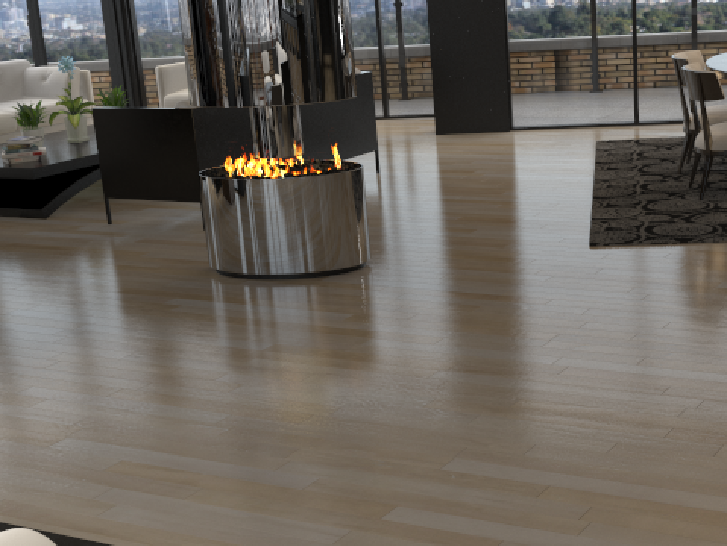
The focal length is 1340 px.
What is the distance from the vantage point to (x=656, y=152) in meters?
9.97

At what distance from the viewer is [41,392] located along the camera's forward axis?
5473mm

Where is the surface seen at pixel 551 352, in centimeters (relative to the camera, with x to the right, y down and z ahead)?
(77, 32, 541)

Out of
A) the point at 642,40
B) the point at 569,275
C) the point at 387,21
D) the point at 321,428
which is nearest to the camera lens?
the point at 321,428

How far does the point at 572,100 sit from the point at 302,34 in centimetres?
537

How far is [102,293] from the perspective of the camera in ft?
23.1

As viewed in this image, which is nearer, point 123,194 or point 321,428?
point 321,428

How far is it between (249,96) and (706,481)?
140 inches

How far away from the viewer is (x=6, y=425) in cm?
511

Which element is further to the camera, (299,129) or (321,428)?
(299,129)

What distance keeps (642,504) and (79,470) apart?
6.24ft

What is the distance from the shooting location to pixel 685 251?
6.93 metres

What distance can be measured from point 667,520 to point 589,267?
3087 millimetres

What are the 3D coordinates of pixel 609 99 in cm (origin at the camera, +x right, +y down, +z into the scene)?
(213, -150, 1156)

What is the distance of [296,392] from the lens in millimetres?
5196

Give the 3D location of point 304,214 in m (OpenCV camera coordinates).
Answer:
(-0.30, -0.29, 6.90)

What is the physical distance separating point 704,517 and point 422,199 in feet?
17.4

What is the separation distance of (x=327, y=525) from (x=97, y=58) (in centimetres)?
1000

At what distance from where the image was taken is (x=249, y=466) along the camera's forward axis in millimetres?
4477

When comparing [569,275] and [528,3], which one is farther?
[528,3]

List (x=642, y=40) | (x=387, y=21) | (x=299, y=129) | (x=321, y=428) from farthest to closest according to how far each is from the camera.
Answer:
1. (x=387, y=21)
2. (x=642, y=40)
3. (x=299, y=129)
4. (x=321, y=428)

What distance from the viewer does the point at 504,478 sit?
4.18 metres

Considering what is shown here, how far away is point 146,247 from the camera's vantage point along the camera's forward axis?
8.06 meters
